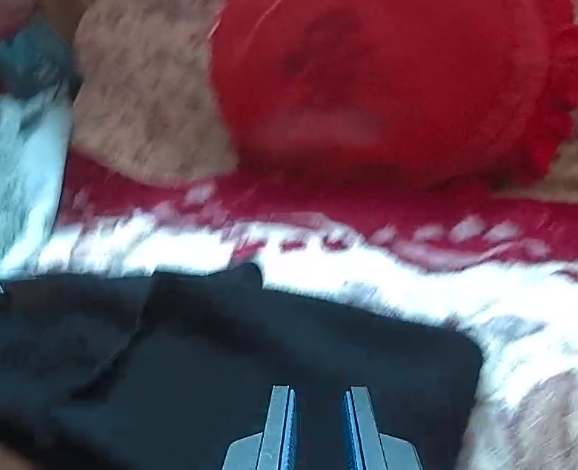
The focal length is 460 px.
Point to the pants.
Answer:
(233, 376)

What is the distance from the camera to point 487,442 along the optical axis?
0.149m

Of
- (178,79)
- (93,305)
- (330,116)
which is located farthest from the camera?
(178,79)

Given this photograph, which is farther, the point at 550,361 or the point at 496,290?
the point at 496,290

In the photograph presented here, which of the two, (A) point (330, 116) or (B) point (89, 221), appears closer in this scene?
(A) point (330, 116)

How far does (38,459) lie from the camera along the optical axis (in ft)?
0.666

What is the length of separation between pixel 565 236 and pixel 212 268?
24.2cm

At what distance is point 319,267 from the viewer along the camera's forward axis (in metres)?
0.289

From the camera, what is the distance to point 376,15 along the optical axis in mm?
384

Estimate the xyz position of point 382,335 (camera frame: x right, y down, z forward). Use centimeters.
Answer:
(3.9, 4.2, 18.4)

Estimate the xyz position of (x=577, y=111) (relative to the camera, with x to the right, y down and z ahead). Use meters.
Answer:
(0.268, -0.124, 0.359)

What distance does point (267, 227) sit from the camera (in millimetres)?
359

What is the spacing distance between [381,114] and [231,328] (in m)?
0.281

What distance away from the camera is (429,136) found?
39.5 cm

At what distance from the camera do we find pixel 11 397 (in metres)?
0.201

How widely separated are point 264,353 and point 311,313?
0.028 m

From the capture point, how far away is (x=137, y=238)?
15.61 inches

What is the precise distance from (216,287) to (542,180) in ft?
1.142
